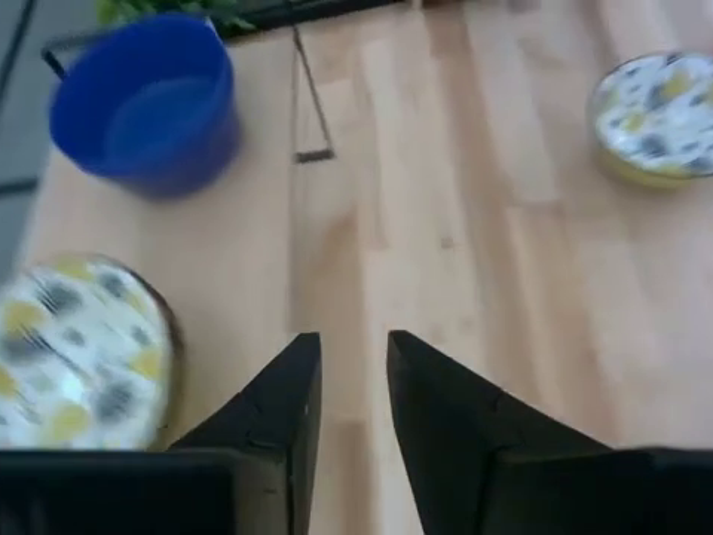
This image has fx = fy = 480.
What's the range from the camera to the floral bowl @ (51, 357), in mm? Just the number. 211
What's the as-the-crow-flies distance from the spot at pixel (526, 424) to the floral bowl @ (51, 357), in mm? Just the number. 221
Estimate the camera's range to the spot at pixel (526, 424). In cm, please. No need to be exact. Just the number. 7
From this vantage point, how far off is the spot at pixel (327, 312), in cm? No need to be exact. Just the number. 43
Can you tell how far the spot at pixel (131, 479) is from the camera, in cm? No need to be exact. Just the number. 3
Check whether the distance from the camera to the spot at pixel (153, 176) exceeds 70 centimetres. no
